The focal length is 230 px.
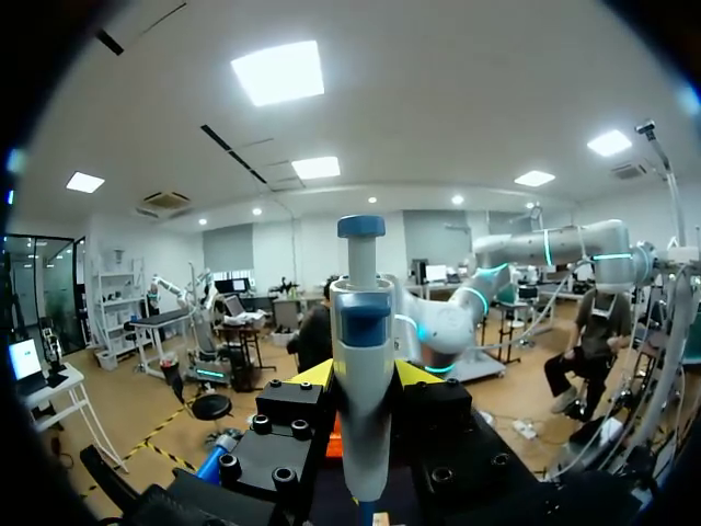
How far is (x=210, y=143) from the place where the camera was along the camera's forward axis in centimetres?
173.6

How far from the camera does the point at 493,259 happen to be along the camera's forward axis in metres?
0.61

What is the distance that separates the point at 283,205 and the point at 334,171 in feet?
5.21

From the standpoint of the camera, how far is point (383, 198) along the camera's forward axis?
440.1 cm

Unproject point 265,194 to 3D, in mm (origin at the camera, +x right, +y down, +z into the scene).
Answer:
(-1650, -1368, 3587)

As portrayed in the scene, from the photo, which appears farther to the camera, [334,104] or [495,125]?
[495,125]

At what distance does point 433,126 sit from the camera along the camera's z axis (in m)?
2.01

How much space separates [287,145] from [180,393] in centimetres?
254.8

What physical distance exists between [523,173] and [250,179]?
14.279 ft

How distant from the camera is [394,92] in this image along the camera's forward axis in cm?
148.0

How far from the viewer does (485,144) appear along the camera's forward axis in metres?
2.24

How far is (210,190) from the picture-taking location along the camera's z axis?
9.610 ft

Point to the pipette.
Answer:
[363,404]

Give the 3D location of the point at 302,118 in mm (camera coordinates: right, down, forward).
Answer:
(-549, -1447, 1766)

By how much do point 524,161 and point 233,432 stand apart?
15.053ft

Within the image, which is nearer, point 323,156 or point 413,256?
point 323,156

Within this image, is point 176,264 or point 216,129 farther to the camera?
point 176,264

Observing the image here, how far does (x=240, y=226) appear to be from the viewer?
498.2cm
